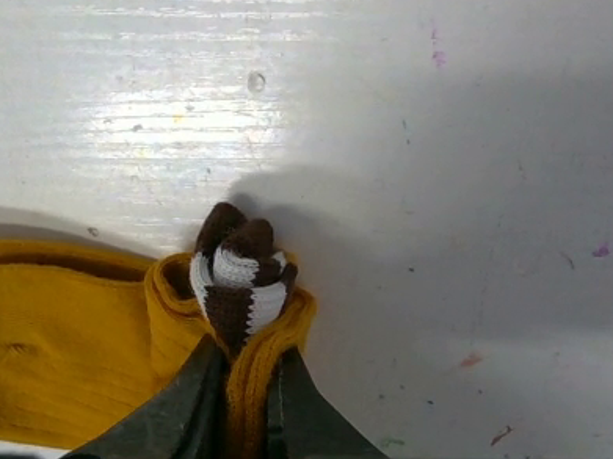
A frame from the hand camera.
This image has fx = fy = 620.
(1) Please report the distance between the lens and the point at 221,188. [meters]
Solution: 0.147 m.
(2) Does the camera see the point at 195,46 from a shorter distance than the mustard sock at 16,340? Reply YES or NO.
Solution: YES.
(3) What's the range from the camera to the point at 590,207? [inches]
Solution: 5.1 in.
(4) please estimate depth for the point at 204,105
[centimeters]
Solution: 13.7 cm.
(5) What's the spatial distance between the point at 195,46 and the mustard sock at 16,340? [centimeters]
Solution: 10.4 cm.
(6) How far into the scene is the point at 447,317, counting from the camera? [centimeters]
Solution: 15.1 cm.
